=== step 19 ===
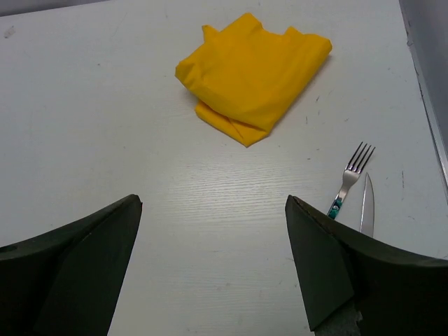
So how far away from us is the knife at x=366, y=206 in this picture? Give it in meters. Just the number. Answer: 0.41
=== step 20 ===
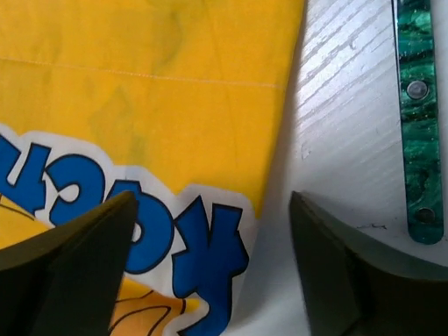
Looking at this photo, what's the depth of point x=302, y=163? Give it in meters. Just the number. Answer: 0.15
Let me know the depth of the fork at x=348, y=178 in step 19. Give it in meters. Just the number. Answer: 0.43
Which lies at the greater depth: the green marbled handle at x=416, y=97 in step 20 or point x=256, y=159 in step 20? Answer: point x=256, y=159 in step 20
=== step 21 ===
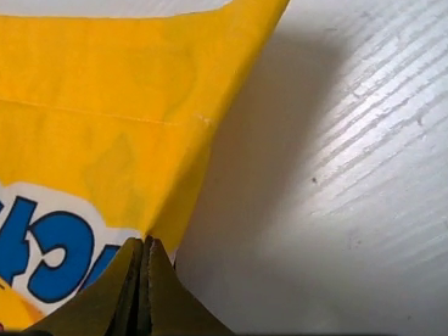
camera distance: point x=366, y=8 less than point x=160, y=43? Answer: Yep
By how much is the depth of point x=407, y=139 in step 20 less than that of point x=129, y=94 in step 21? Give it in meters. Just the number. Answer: 0.09
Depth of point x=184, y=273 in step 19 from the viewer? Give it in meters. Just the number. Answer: 0.43
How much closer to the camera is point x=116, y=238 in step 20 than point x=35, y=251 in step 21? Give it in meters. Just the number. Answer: 0.11
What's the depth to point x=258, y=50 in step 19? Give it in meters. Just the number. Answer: 0.48
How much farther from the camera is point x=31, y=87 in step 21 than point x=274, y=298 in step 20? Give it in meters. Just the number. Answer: 0.07
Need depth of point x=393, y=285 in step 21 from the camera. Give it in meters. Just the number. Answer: 0.17
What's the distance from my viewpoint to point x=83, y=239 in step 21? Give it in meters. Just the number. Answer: 0.22
